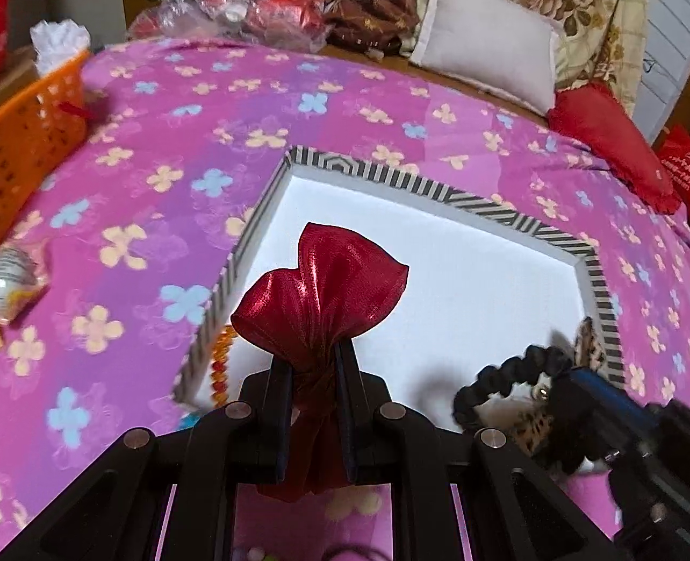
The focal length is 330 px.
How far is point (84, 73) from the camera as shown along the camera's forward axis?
348mm

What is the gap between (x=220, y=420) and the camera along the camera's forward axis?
0.241 feet

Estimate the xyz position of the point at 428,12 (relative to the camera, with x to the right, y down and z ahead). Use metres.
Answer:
(0.238, -0.680, 0.626)

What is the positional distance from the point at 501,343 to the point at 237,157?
303mm

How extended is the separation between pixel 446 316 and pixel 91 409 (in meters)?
0.27

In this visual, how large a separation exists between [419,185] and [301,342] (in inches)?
8.64

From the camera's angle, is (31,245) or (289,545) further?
(31,245)

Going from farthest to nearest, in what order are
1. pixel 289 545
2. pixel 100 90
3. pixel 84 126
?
pixel 100 90
pixel 84 126
pixel 289 545

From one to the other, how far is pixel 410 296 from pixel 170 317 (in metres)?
0.18

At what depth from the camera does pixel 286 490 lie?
0.355 ft

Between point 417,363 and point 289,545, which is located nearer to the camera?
point 289,545

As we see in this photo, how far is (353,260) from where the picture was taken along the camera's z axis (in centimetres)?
12.1

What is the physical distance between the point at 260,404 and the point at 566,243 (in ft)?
1.10

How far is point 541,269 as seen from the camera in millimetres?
296

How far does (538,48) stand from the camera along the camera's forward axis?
24.55 inches

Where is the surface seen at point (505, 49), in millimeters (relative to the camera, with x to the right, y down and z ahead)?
(426, -570, 614)

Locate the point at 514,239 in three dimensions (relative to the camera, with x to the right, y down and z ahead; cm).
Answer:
(17.2, -4.0, 30.3)

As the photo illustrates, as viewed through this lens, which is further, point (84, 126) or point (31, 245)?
point (84, 126)

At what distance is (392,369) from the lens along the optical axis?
21.8 centimetres

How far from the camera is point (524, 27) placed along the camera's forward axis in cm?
60.8

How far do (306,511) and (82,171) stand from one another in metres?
0.39

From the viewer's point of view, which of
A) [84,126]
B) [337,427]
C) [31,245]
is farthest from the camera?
[84,126]

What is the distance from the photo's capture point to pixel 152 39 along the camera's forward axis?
471 mm
